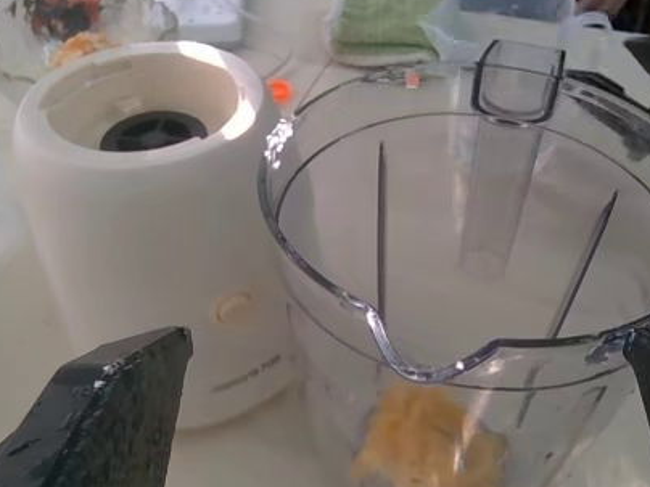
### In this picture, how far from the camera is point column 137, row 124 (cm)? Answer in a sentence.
The estimated depth of point column 137, row 124 from the camera is 29.7 cm.

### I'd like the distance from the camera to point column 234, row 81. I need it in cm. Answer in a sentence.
As far as I can tell, point column 234, row 81 is 28.8 cm from the camera.

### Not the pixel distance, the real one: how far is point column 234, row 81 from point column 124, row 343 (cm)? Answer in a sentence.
Between point column 234, row 81 and point column 124, row 343, the distance is 21.7 cm.

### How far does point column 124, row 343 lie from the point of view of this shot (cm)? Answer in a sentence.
Point column 124, row 343 has a depth from the camera of 8.9 cm.

